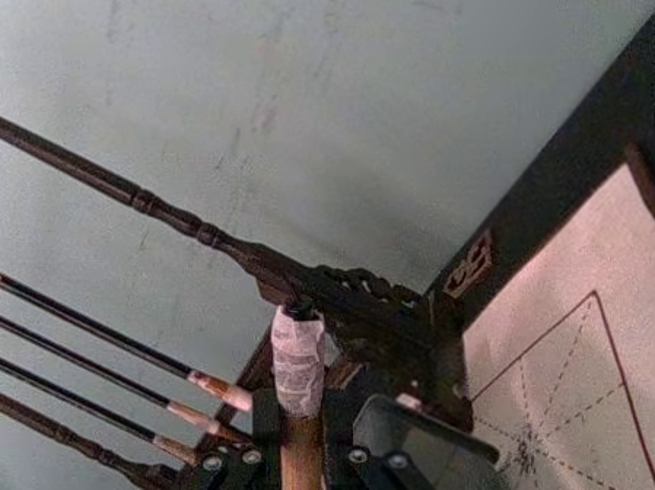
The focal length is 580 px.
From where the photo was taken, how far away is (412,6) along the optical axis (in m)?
0.339

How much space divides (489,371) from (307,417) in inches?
6.74

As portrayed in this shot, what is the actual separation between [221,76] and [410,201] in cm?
15.9

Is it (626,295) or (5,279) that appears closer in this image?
(626,295)

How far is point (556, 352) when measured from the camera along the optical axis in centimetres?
26.0

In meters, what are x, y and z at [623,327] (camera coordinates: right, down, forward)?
(0.111, 0.031, 0.229)

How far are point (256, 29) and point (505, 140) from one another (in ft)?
0.574

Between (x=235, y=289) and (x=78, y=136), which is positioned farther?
(x=235, y=289)

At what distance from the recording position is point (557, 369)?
25.4cm

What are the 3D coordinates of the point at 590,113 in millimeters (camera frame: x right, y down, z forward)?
(147, -75, 335)

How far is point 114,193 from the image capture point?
309 mm

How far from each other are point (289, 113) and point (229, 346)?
247 millimetres

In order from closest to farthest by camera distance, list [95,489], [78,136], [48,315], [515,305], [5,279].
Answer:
1. [515,305]
2. [5,279]
3. [78,136]
4. [48,315]
5. [95,489]

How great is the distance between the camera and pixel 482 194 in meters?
0.403

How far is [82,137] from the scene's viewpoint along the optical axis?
0.425m

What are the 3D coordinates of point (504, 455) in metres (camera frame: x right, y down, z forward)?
(0.076, 0.092, 0.261)

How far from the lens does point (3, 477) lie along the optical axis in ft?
2.541

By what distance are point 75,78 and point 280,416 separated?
33.6 centimetres

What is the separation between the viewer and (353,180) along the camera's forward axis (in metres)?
0.414

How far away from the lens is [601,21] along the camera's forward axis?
32.9 cm

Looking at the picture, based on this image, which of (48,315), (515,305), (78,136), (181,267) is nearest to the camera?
(515,305)

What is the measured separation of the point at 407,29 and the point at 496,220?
135mm

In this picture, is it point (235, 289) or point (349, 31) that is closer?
point (349, 31)
